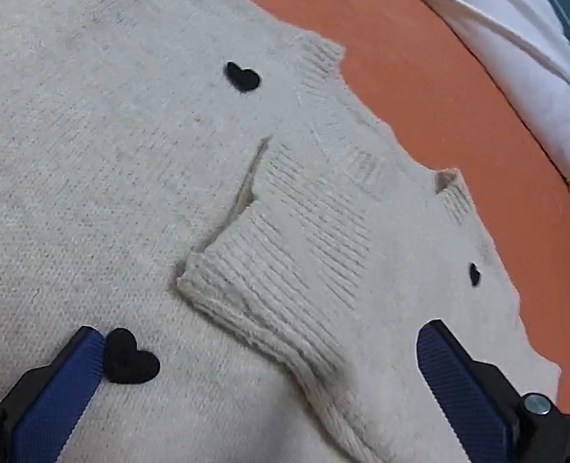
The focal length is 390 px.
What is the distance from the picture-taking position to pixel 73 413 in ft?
0.267

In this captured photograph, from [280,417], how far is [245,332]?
0.036m

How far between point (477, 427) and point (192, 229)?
110 millimetres

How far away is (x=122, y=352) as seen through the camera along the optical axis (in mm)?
104

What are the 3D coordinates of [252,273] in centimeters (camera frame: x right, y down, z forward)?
(-1.2, 1.5, 13.9)

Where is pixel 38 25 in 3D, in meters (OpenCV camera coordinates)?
(-0.099, -0.083, 0.115)

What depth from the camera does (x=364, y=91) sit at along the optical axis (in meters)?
0.265

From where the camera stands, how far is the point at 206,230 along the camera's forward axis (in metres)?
0.139

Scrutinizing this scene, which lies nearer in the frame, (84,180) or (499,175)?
(84,180)

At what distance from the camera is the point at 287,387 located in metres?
0.140

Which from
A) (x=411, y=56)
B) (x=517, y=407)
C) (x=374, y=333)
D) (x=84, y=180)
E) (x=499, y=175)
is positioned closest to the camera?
(x=517, y=407)

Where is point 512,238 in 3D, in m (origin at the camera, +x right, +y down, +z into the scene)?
(0.265, 0.011, 0.392)

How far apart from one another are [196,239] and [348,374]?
82 millimetres

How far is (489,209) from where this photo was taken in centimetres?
36.2

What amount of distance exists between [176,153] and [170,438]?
102 mm

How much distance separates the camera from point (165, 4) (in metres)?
0.161

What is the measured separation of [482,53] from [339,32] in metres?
0.534

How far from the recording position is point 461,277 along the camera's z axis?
0.838 feet

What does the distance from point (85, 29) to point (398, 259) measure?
0.637ft

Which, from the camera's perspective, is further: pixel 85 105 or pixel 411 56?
pixel 411 56

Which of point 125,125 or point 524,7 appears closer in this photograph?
point 125,125

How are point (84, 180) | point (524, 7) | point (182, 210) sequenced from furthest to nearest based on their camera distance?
point (524, 7) > point (182, 210) > point (84, 180)

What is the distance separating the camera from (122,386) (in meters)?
0.102
